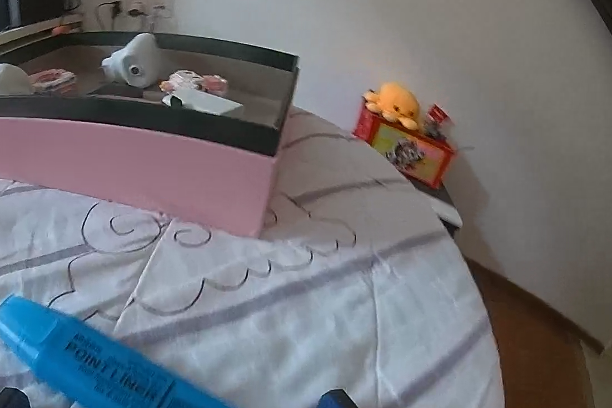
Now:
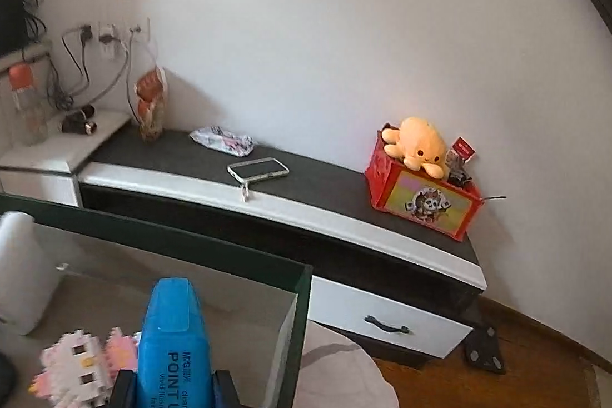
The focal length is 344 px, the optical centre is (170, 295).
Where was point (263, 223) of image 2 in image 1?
hidden
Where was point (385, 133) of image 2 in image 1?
[367, 95]
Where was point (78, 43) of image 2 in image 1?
[109, 15]
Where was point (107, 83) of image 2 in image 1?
hidden
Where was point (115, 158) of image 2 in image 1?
hidden
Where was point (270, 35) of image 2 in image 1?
[273, 16]
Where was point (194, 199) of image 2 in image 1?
hidden
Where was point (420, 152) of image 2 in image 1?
[396, 107]
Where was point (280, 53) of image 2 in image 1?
[281, 30]
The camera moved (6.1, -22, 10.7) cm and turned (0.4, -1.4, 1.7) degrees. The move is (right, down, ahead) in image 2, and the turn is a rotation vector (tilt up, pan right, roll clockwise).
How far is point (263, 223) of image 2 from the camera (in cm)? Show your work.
In image 1: hidden, so can't triangulate
Estimated depth ≈ 77.0 cm
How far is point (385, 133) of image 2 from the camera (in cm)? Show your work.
In image 1: (367, 95)
Lens distortion: too large to triangulate
Estimated depth ≈ 69.3 cm
